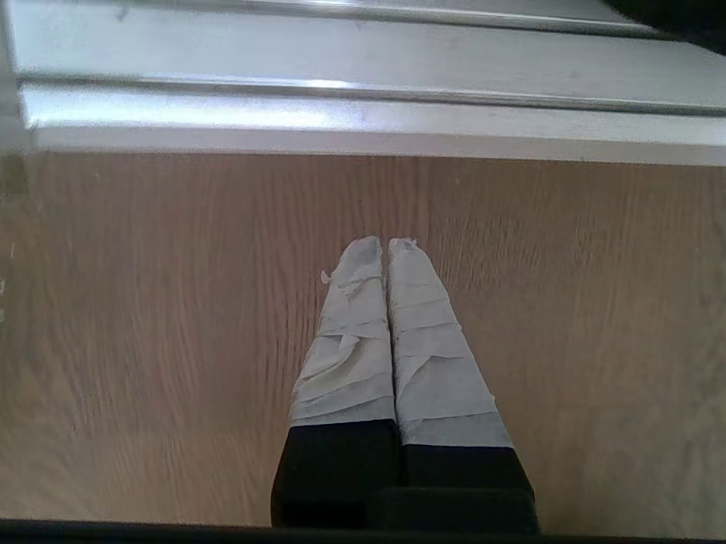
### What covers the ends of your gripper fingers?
Wrinkled whitish tape-like wrapping

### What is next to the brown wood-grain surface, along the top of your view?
Silvery metal rails

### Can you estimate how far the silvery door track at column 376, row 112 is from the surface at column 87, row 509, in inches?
15.2 in

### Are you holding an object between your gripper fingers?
No, there is nothing between the fingers.

